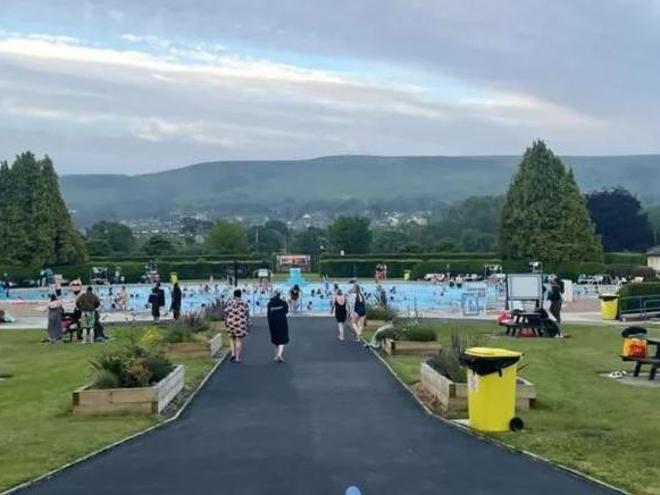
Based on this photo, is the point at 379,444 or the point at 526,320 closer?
the point at 379,444

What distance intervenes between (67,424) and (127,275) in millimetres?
60966

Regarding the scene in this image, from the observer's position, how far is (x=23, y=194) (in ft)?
237

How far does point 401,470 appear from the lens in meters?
9.53

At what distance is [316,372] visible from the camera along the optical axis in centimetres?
1769

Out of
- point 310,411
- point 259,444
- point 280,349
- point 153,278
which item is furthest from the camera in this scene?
point 153,278

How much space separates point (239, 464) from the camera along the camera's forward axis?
32.1 ft

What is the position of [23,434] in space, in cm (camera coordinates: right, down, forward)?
(-402, 245, 1168)

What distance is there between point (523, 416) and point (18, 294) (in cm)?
5162

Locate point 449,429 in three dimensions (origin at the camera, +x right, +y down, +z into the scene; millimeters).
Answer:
(1547, 2369, 11808)

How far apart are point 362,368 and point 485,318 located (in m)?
17.6

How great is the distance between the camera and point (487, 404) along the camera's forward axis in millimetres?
11704

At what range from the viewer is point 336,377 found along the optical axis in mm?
16976

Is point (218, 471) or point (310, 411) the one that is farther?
point (310, 411)

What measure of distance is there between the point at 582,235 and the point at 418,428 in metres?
62.9

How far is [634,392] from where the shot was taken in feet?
50.2

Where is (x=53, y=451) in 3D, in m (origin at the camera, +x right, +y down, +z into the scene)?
(-3.25, 2.40, 10.50)

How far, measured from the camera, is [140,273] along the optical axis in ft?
237

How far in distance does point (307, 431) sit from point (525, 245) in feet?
205

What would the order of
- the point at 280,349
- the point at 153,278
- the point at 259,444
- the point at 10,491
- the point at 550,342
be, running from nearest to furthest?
1. the point at 10,491
2. the point at 259,444
3. the point at 280,349
4. the point at 550,342
5. the point at 153,278

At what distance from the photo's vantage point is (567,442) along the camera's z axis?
10.9 m

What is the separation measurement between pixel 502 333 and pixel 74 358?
12790mm
